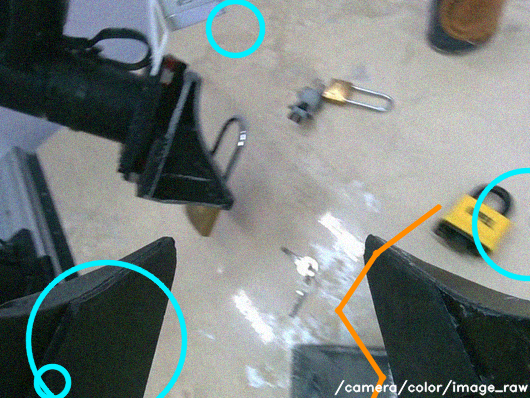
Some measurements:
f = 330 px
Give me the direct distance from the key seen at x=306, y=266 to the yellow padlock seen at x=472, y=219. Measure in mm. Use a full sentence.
In the real scene, the key seen at x=306, y=266 and the yellow padlock seen at x=472, y=219 are separated by 159 mm, point to point.
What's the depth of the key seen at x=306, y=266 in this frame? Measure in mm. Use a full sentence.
The range from the camera to the key seen at x=306, y=266 is 340 mm.
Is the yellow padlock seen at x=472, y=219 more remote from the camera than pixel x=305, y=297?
No.
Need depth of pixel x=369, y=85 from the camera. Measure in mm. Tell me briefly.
Pixel x=369, y=85 appears at a camera distance of 396 mm.
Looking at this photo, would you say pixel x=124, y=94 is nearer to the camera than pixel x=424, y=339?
No.
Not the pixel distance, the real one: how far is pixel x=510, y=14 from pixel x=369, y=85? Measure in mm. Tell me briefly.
The straight-line distance between pixel x=510, y=14 and pixel x=369, y=85 is 171 mm.
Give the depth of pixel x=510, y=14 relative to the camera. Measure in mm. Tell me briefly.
In camera coordinates, pixel x=510, y=14 has a depth of 368 mm.
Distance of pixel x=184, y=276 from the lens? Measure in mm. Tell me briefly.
The camera depth at pixel x=184, y=276 is 386 mm.
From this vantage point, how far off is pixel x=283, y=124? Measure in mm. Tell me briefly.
Looking through the camera, pixel x=283, y=124 is about 418 mm away.
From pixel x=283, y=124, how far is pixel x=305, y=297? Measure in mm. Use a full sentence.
The vector from pixel x=283, y=124 to pixel x=305, y=297 has a length of 216 mm.
